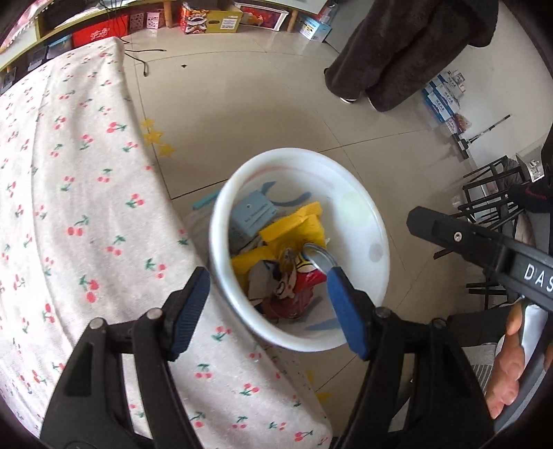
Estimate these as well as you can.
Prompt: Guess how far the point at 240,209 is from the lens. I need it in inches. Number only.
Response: 8.8

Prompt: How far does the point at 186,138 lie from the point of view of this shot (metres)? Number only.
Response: 0.494

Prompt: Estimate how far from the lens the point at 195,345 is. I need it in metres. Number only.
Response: 0.110

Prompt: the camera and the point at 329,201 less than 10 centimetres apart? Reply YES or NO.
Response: NO

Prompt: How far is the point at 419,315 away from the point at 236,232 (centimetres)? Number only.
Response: 82.8

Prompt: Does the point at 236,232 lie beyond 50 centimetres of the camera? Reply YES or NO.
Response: NO

